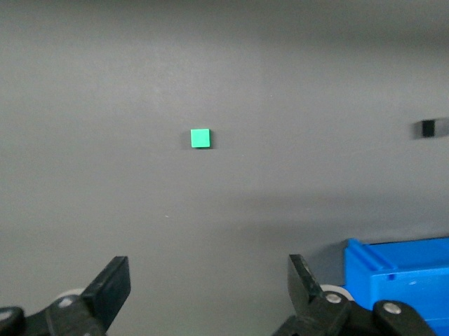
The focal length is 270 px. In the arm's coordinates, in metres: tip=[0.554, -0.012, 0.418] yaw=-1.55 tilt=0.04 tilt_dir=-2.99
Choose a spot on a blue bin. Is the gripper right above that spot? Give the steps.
Blue bin: at (407, 272)
Going straight down, the gripper lands at: (221, 175)
Offset right in the picture: about 0.317 m
Offset up in the picture: about -0.152 m
Picture right, in the arm's axes = (cos(yaw), sin(yaw)) = (cos(-1.55), sin(-1.55)) = (0.021, -1.000)
Picture up, in the arm's axes = (-sin(yaw), cos(yaw)) = (1.000, 0.021)
Move = offset right * picture right + offset up * picture up = 0.317 * (0.021, -1.000) + (-0.152) * (1.000, 0.021) = (-0.145, -0.320) m
Target = tip + move = (0.554, -0.012) + (-0.145, -0.320) = (0.409, -0.332) m
Distance to move = sqrt((-0.145)^2 + (-0.320)^2) = 0.351 m
Lined up (within 0.02 m)? 0.351 >= 0.02, so no
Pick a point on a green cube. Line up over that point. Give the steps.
Green cube: at (200, 136)
Going straight down, the gripper lands at: (221, 175)
Offset right in the picture: about -0.038 m
Offset up in the picture: about 0.083 m
Picture right, in the arm's axes = (cos(yaw), sin(yaw)) = (cos(-1.55), sin(-1.55)) = (0.021, -1.000)
Picture up, in the arm's axes = (-sin(yaw), cos(yaw)) = (1.000, 0.021)
Move = offset right * picture right + offset up * picture up = -0.038 * (0.021, -1.000) + 0.083 * (1.000, 0.021) = (0.082, 0.040) m
Target = tip + move = (0.554, -0.012) + (0.082, 0.040) = (0.636, 0.028) m
Distance to move = sqrt(0.082^2 + 0.040^2) = 0.091 m
Lined up to begin with (within 0.02 m)? 0.091 >= 0.02, so no
